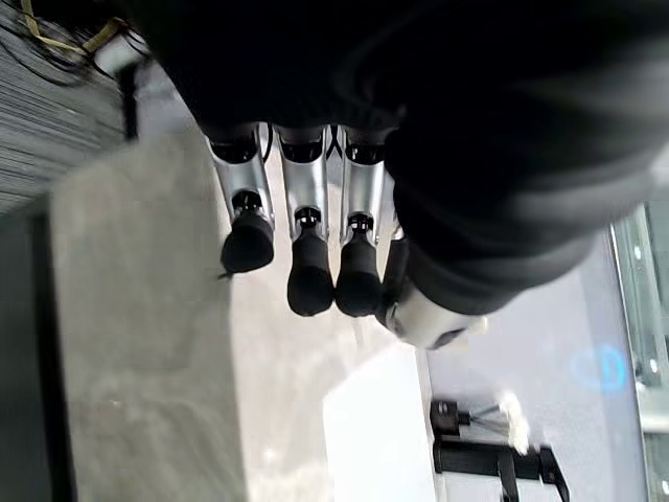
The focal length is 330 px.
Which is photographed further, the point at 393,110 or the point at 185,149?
the point at 185,149

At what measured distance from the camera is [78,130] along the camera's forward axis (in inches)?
31.05

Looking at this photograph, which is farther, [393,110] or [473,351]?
[473,351]

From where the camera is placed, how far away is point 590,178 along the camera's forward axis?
5.1 centimetres

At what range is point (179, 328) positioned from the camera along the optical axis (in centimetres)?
22.8

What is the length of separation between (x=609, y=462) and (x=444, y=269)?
69.8 centimetres

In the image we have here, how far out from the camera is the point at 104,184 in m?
0.263

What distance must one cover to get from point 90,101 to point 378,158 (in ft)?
3.361

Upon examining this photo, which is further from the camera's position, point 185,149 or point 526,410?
point 526,410

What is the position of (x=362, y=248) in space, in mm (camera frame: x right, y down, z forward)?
(9, -9, 138)

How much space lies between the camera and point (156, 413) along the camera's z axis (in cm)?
23.6

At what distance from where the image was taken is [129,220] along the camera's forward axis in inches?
9.79

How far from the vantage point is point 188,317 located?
22.4 centimetres

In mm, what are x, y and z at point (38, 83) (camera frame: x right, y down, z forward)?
(-675, -418, 715)

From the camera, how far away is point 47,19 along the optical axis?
0.732 meters

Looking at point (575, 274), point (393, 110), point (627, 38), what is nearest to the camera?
point (627, 38)

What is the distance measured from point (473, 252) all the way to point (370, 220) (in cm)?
7.4

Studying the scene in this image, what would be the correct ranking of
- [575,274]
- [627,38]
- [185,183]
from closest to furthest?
[627,38] < [185,183] < [575,274]

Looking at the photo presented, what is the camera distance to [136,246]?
0.806 ft

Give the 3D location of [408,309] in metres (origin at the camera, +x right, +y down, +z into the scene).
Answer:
(0.021, 0.012, 0.104)

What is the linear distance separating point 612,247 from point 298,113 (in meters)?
0.652

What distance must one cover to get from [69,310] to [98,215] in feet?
0.285

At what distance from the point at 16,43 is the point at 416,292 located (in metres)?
1.049
